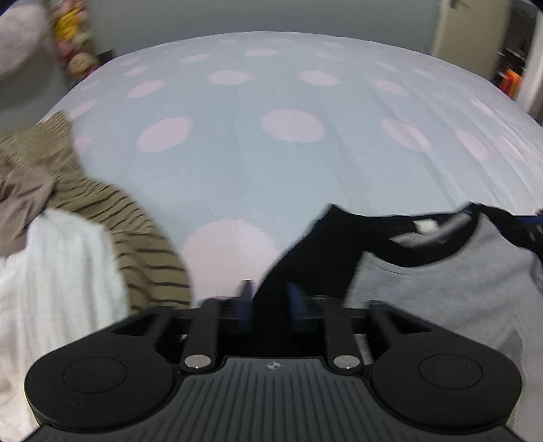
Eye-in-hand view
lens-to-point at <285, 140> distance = 250 mm.
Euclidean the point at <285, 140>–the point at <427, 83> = 441 mm.
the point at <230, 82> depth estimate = 341 mm.
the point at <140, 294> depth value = 126 mm.
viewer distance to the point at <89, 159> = 238 mm.
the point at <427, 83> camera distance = 423 mm.
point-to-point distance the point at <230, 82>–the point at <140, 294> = 337 mm.
